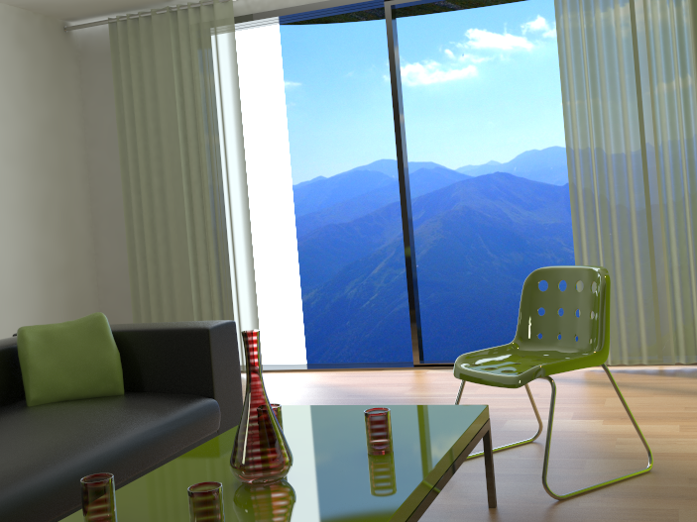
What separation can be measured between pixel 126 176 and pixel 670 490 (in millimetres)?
4471

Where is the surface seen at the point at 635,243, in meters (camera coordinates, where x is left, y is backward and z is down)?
(-1.67, -5.13, -0.11)

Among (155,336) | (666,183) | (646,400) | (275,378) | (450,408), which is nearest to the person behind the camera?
(450,408)

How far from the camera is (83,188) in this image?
650 centimetres

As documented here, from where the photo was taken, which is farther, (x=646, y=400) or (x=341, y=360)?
(x=341, y=360)

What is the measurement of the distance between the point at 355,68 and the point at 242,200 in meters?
6.32

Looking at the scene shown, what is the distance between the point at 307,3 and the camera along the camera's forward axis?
5.85 meters

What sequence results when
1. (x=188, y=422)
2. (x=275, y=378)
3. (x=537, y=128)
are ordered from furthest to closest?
(x=537, y=128) > (x=275, y=378) > (x=188, y=422)

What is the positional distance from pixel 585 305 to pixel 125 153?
3.96 meters

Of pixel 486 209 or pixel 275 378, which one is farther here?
pixel 486 209

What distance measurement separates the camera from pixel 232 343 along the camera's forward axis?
381 cm

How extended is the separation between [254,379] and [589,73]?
11.6 ft

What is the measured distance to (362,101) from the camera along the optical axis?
1188 centimetres

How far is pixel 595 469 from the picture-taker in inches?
132

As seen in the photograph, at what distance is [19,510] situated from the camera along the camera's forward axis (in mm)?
2490

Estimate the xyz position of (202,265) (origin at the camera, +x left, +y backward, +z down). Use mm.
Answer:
(1014, -6124, 33)

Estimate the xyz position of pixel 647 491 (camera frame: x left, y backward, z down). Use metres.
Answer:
(-1.03, -3.06, 0.79)

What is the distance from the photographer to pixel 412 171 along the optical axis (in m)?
11.9

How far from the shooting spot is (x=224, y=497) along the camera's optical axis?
7.34 ft

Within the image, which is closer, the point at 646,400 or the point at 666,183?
the point at 646,400

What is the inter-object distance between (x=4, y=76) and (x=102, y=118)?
85 cm

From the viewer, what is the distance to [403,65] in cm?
1182

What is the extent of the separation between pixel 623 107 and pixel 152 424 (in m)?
3.35
